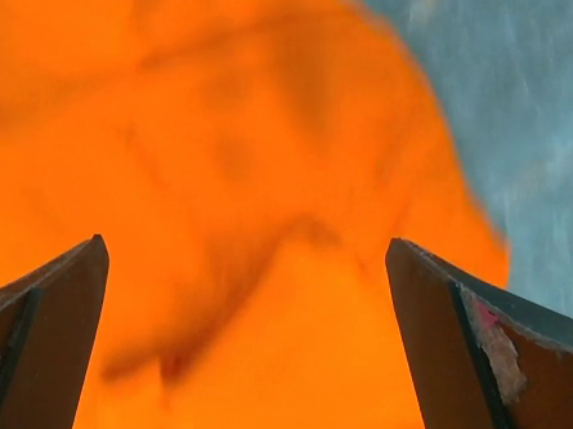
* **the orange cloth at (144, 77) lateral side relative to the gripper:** left
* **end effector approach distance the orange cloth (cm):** 10.7
